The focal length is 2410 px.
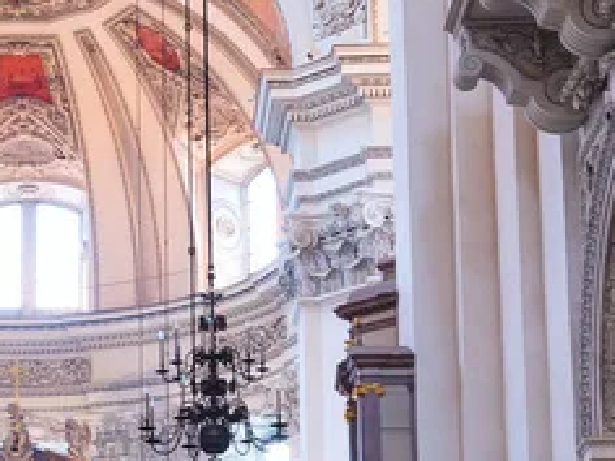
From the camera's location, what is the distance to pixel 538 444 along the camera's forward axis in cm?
1292

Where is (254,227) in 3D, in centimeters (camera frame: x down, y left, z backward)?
(-3, 67, -3033)

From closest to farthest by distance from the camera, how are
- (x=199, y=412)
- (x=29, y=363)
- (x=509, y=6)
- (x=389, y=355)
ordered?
(x=509, y=6), (x=389, y=355), (x=199, y=412), (x=29, y=363)

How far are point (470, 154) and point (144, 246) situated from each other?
1701 cm

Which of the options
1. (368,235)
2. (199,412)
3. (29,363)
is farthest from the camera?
(29,363)

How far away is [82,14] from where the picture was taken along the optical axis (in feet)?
100

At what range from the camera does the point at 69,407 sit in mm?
30867

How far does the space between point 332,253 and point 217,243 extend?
21.7 ft

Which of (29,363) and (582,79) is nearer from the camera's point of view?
(582,79)

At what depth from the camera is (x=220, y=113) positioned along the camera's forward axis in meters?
29.9

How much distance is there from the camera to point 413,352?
14485mm

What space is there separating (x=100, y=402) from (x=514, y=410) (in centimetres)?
1760

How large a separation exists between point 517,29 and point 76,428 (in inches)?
759

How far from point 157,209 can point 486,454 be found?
17.4m

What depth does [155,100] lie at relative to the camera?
101 ft

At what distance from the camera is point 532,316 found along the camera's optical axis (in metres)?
13.0

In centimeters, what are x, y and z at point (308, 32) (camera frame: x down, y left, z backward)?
(-201, -1, -2454)

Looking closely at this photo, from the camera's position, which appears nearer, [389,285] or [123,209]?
[389,285]

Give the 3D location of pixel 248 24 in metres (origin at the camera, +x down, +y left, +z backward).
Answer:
(-2.36, 0.67, -27.68)

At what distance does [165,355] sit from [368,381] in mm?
14524

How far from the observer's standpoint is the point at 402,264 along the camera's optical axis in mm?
15237

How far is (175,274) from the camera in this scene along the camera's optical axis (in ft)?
101

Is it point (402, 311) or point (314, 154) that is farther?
point (314, 154)
